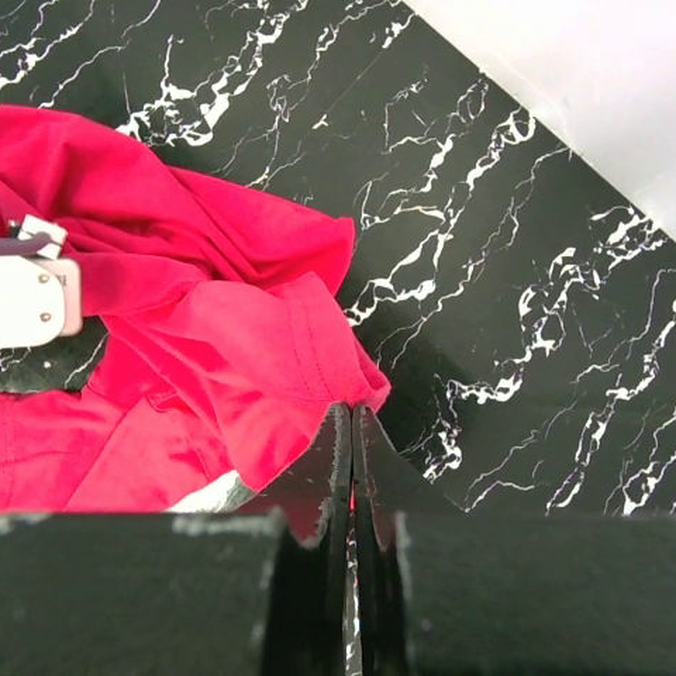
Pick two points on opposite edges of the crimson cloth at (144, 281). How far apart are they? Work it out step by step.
Real size ≈ 26.3 cm
Endpoints: (113, 131), (189, 492)
Size in pixels = √((189 - 113)² + (492 - 131)²) = 369 px
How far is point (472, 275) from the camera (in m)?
0.460
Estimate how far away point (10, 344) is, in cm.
28.0
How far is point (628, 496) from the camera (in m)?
0.469
